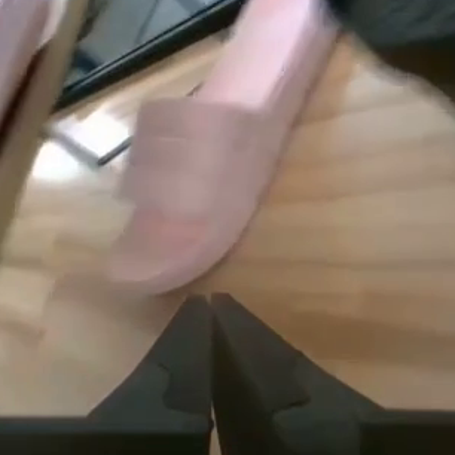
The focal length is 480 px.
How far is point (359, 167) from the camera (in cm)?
24.7
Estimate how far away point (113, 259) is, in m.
0.323
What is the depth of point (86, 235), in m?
0.459
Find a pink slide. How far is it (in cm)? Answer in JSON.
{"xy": [210, 137], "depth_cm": 27.9}
